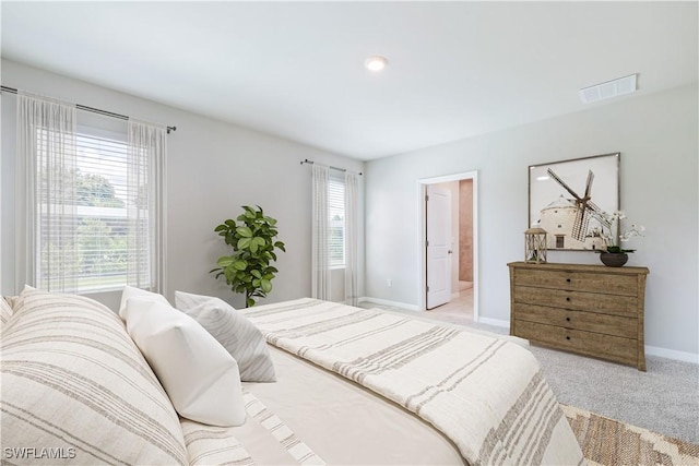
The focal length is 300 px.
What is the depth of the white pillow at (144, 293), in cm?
131.3
